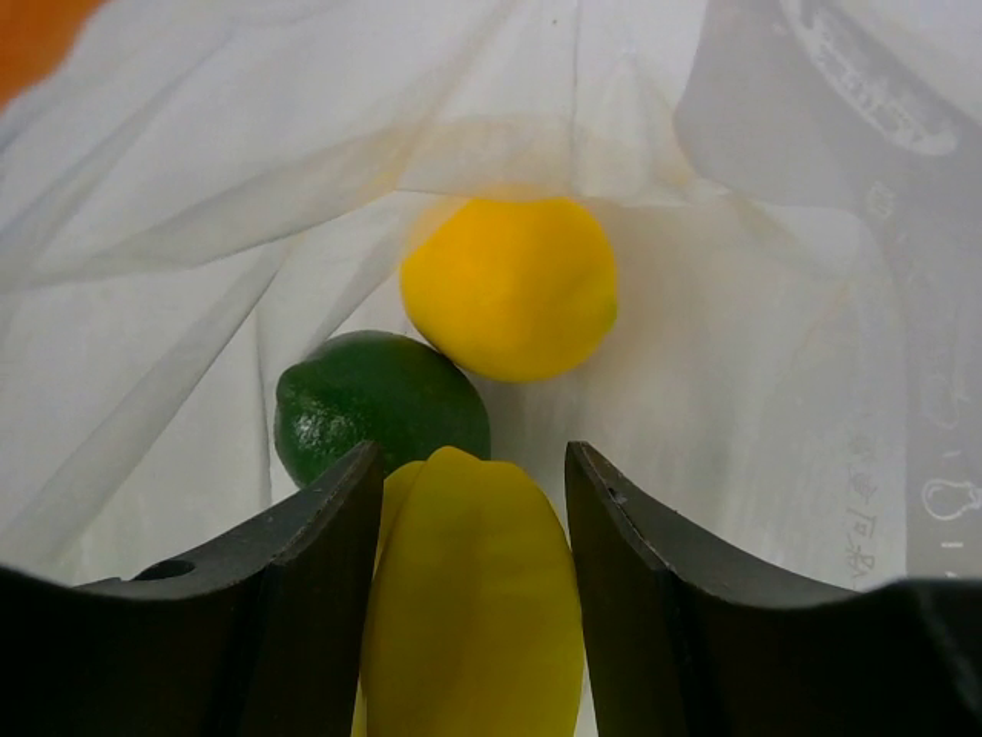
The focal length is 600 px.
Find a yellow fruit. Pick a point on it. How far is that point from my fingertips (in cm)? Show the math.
Where the fingertips would meet: pixel (475, 455), depth ≈ 14.9 cm
Yellow fruit: pixel (510, 287), depth ≈ 18.0 cm
Ahead = object depth − fingertip depth = 18.0 − 14.9 = 3.1 cm
Right of the fingertips ≈ 0.9 cm
Down from the fingertips ≈ -4.6 cm
Straight-line distance = √(ahead² + right² + down²) = √(3.1² + 0.9² + (-4.6)²) = 5.6 cm
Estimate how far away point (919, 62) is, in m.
0.199
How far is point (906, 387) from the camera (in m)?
0.192
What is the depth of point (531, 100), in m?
0.254
